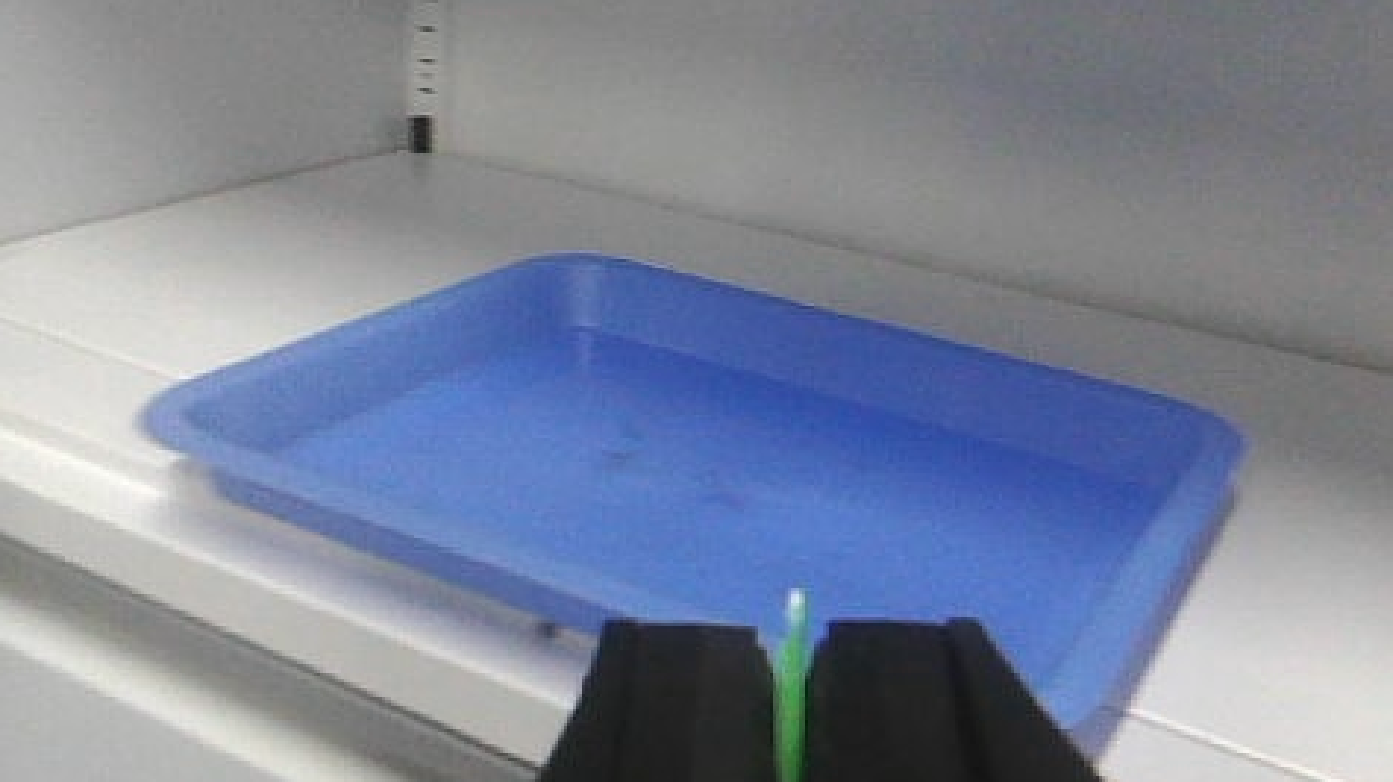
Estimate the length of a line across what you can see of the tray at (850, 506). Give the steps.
Physical size ≈ 33.1 cm
Edges: (256, 356), (1179, 590)
Size in the image = √((1179 − 256)² + (590 − 356)²) = 952 px
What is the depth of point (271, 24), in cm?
82.8
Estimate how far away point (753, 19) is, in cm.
81.9
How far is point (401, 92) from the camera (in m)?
0.94
